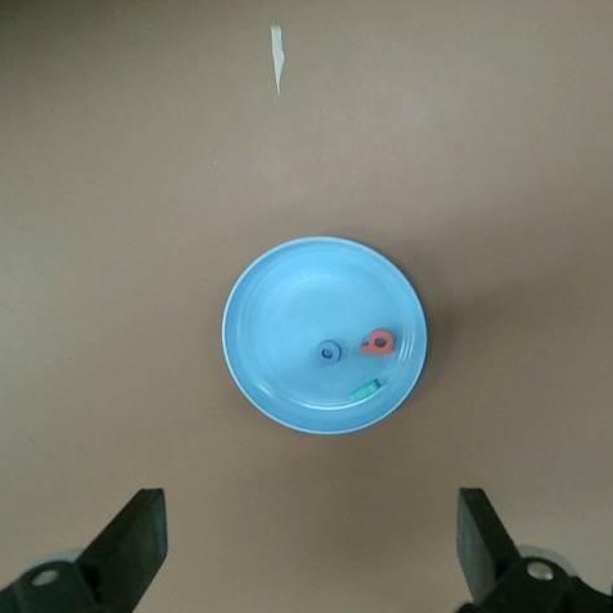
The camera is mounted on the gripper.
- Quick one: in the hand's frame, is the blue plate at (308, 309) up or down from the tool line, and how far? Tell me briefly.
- The blue plate is 3.6 cm up.
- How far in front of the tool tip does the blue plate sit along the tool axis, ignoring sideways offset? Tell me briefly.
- The blue plate: 33.1 cm.
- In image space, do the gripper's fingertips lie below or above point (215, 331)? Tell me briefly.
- The gripper's fingertips appear below point (215, 331) in the photo.
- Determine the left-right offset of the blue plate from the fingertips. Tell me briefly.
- Probably 2.6 cm to the left.
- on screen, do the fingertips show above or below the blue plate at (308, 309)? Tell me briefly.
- In the picture, the fingertips are below the blue plate at (308, 309).
